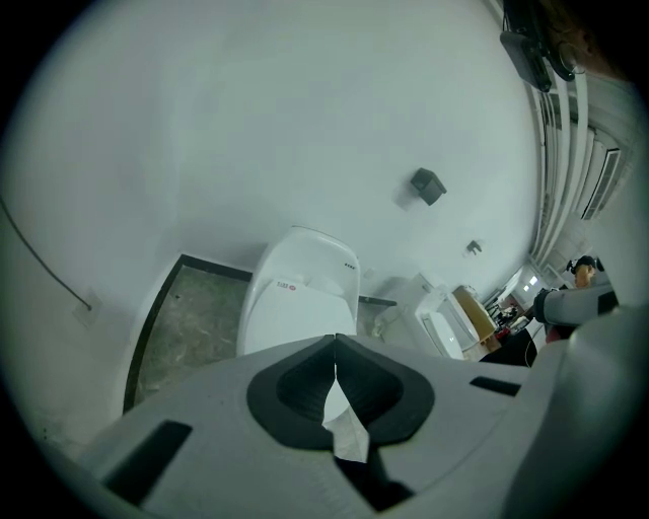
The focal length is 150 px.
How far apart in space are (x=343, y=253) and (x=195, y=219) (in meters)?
0.746

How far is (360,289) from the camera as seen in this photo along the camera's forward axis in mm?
1287

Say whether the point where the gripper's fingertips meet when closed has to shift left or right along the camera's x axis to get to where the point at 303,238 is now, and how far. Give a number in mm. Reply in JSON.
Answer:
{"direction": "left", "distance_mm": 100}

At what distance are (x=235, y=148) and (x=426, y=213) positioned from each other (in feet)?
3.593

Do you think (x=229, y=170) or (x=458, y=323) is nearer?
(x=229, y=170)

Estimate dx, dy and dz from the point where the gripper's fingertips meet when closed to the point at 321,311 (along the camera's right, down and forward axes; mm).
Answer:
(-37, 125, 411)

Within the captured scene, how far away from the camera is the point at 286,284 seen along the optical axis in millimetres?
514

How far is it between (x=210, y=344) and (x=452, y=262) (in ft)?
6.738

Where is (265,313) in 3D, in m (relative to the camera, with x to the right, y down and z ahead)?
(-0.187, 0.153, 0.411)

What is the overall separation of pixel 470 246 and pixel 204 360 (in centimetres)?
222.4

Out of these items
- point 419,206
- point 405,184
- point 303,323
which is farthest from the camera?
point 419,206

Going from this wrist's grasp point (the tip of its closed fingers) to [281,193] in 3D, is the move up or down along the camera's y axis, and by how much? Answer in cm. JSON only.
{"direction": "up", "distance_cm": 36.0}

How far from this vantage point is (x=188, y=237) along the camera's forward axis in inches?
25.86

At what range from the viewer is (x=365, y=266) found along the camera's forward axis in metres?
1.096

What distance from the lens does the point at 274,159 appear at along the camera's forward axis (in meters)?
0.546

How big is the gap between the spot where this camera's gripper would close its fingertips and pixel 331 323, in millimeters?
428

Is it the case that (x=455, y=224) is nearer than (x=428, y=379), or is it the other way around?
(x=428, y=379)

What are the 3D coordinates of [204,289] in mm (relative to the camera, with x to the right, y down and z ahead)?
(-730, 167, 740)

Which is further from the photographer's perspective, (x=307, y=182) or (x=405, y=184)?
(x=405, y=184)

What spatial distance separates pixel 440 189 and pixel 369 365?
0.934 meters

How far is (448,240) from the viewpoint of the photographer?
44.18 inches

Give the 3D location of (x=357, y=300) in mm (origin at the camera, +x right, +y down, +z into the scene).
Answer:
(114, 167, 626)

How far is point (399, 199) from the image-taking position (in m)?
0.789

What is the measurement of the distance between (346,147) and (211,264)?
962 mm

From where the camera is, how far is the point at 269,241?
0.800 meters

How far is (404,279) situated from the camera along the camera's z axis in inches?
52.65

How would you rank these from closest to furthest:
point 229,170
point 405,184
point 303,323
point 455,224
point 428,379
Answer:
point 428,379 < point 303,323 < point 229,170 < point 405,184 < point 455,224
